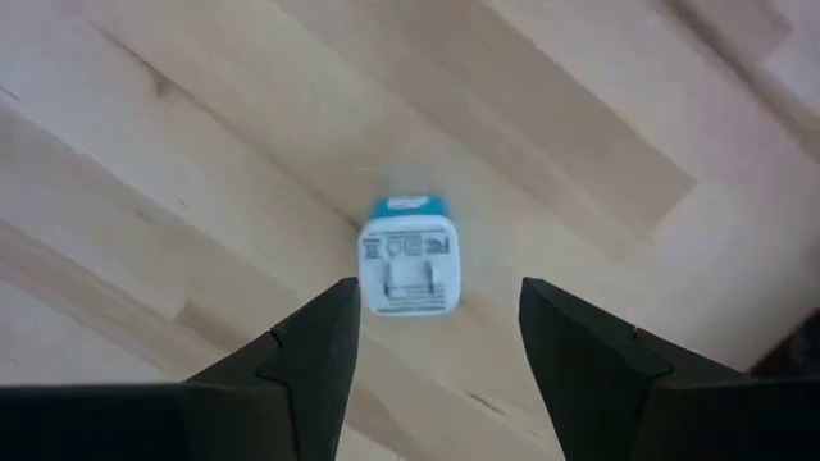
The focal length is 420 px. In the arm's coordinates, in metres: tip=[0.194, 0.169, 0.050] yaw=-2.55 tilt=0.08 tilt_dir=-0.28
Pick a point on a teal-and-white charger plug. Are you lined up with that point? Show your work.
Teal-and-white charger plug: at (408, 237)
Going straight down, the gripper lands at: (444, 247)
Offset right in the picture ≈ -0.013 m
Offset up in the picture ≈ 0.004 m
Picture right, in the arm's axes = (cos(yaw), sin(yaw)) = (cos(-2.55), sin(-2.55)) = (-0.830, -0.558)
Picture up, in the arm's axes = (-sin(yaw), cos(yaw)) = (0.558, -0.830)
Move = offset right × picture right + offset up × picture up = -0.013 × (-0.830, -0.558) + 0.004 × (0.558, -0.830) = (0.013, 0.004) m
Goal = tip + move = (0.194, 0.169) + (0.013, 0.004) = (0.207, 0.173) m
Distance to move = √(0.013² + 0.004²) = 0.014 m
Lined up (within 0.02 m)? 0.014 < 0.02, so yes
